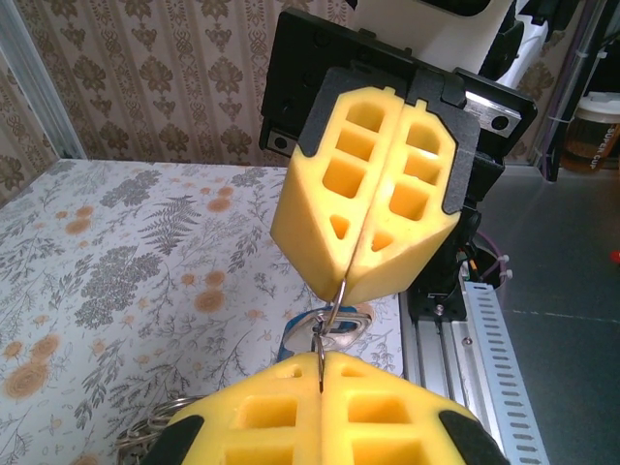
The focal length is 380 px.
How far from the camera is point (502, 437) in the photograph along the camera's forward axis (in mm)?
376

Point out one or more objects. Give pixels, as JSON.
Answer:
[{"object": "key", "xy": [288, 339]}]

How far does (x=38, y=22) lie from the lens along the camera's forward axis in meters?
0.697

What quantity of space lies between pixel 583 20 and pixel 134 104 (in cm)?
82.5

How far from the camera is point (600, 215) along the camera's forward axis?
63.2 cm

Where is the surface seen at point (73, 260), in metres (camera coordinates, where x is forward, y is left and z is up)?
(0.576, 0.370, -0.042)

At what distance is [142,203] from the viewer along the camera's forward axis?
2.237 feet

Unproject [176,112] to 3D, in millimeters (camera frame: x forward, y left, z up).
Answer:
(786, 286, 252)

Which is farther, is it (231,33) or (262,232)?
(231,33)

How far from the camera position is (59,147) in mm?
847

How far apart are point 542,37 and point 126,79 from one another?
2.362 ft

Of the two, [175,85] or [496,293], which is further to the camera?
[175,85]

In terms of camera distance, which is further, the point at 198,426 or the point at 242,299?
the point at 242,299

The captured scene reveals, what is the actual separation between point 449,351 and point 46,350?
0.491 metres

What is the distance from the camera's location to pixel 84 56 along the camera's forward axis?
729mm

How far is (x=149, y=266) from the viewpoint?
1.851 ft

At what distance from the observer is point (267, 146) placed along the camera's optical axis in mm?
178

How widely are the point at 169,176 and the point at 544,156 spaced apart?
0.730 meters
